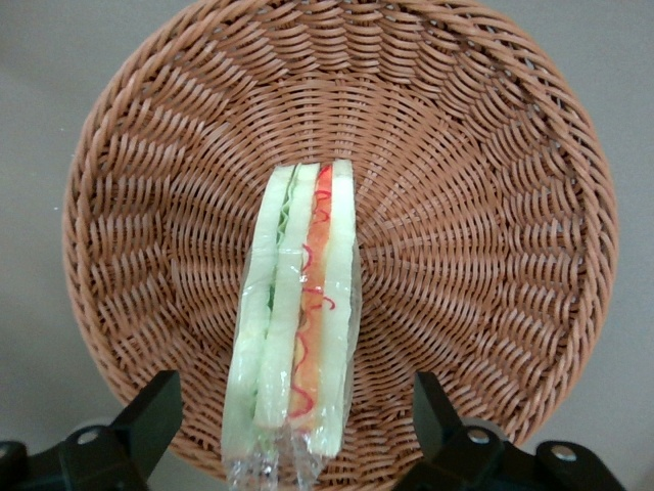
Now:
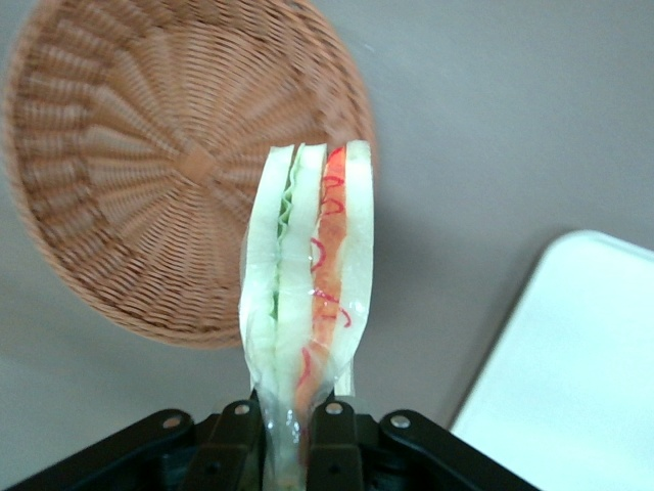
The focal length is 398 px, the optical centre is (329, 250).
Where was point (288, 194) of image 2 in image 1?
moved
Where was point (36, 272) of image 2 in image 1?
[50, 340]
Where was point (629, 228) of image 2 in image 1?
out of view
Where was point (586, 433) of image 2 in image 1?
out of view
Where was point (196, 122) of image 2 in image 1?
hidden
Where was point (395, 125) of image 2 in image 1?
hidden
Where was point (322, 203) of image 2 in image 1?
moved
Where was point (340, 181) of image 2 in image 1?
moved
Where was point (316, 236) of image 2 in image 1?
moved
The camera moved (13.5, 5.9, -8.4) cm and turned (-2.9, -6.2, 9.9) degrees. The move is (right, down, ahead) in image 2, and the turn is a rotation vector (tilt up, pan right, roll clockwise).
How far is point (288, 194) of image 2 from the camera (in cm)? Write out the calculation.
Match in image 1: it moved, so can't triangulate
Depth by eye: about 16.9 cm
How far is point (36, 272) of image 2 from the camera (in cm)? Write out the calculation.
Match in image 1: (50, 340)
Lens distortion: small
With the camera's turn undone = (50, 340) rotated by (2.9, 6.2, -9.9) degrees = (129, 354)
Shift in x = 129 - 36 = 93 px
Pixels from centre = 129 - 329 = -200 px
Depth = (focal length * move right - pixels from centre * move ahead) / shift = (398 * 13.5 - (-200) * (-8.4)) / 93 = (5373 - 1680) / 93 = 3693 / 93 = 39.7 cm
